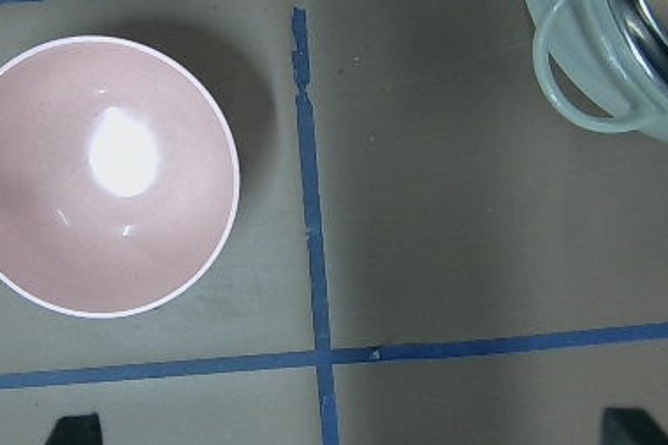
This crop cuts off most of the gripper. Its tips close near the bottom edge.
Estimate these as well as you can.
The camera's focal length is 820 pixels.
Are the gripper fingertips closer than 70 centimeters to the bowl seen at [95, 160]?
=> yes
